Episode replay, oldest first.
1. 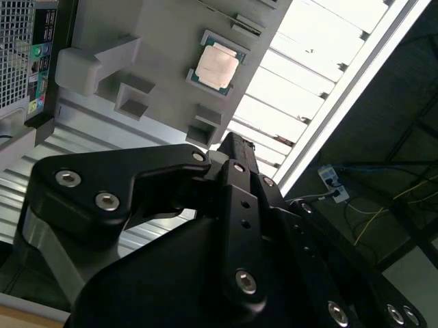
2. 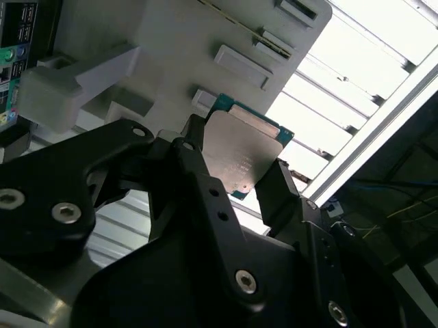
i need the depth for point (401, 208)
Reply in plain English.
It's roughly 137.5 cm from the lens.
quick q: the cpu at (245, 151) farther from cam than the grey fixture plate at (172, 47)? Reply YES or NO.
NO.
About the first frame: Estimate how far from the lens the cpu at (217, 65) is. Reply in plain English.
Roughly 31.9 cm.
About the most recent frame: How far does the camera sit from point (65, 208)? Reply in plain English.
6.2 cm or so.
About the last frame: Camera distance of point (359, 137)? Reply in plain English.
Looks like 30.5 cm.
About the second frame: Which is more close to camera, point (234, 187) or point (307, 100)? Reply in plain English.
Point (234, 187) is nearer.
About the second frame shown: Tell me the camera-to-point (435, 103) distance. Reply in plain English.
109.0 cm, roughly.
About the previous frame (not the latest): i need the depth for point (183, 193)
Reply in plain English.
Around 10.8 cm.
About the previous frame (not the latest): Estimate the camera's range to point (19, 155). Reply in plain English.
It's roughly 31.6 cm from the lens.
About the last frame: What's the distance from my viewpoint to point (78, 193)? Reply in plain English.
About 6.8 cm.
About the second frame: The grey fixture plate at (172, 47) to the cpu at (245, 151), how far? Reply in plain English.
About 16.7 cm apart.
